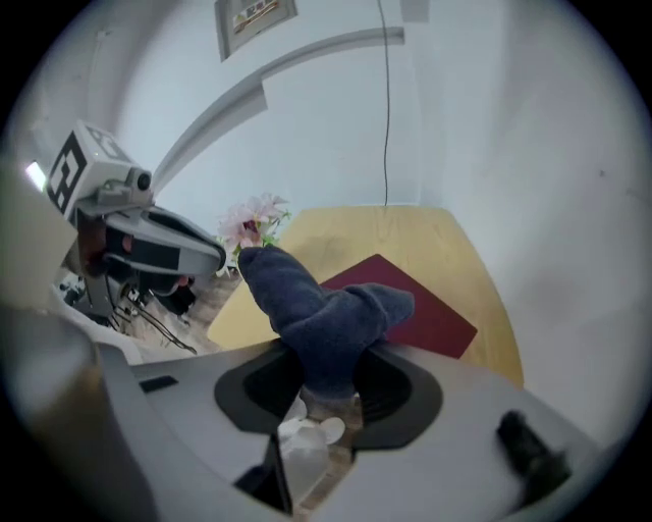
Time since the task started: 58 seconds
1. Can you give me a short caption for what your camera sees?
A gripper holds a dark blue cloth over a light wooden table with a flat maroon item on it.
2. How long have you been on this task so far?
58 seconds
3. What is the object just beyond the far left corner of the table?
It is a bunch of pale pink flowers with some green leaves.
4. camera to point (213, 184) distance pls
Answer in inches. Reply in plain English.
40.0 inches from the camera.
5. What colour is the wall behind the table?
White
